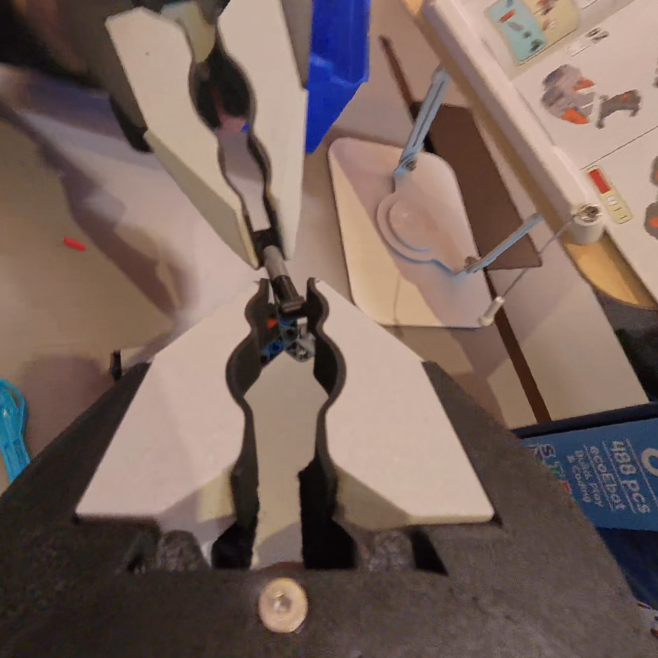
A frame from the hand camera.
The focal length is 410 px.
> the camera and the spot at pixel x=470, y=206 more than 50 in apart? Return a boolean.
false
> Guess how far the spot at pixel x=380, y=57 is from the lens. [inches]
22.0 in.
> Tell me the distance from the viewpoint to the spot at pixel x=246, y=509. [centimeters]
Depth: 27.3 cm.
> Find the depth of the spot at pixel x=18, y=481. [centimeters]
It's 6.3 cm away.
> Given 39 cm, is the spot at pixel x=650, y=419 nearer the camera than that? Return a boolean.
true
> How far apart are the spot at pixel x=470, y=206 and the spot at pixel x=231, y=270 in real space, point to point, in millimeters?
Looks like 318 mm.
